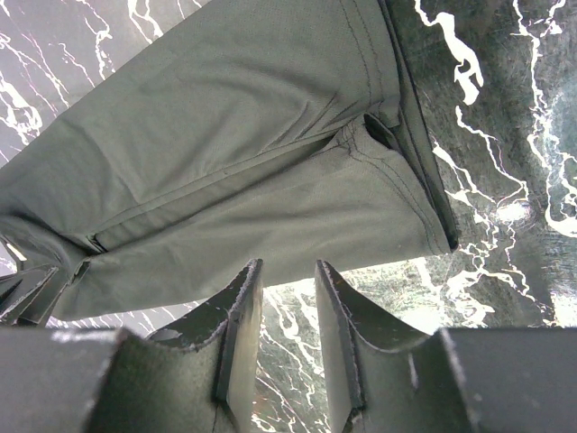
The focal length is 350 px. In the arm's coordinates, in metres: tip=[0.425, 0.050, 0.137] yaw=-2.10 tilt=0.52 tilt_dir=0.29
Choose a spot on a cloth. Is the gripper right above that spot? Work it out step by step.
Cloth: at (261, 134)
Going straight down, the gripper lands at: (354, 171)
Error right in the image ≈ -0.074 m
Error up in the image ≈ 0.016 m
Image right, in the arm's axes = (cos(yaw), sin(yaw)) = (cos(-2.10), sin(-2.10)) = (-0.505, -0.863)
Image up, in the arm's axes = (-sin(yaw), cos(yaw)) = (0.863, -0.505)
Move = error right * image right + error up * image up = -0.074 * (-0.505, -0.863) + 0.016 * (0.863, -0.505) = (0.051, 0.056) m
Goal = tip + move = (0.425, 0.050) + (0.051, 0.056) = (0.476, 0.106) m
Distance to move = sqrt(0.051^2 + 0.056^2) = 0.076 m
Lined up (within 0.02 m)? 0.076 >= 0.02, so no
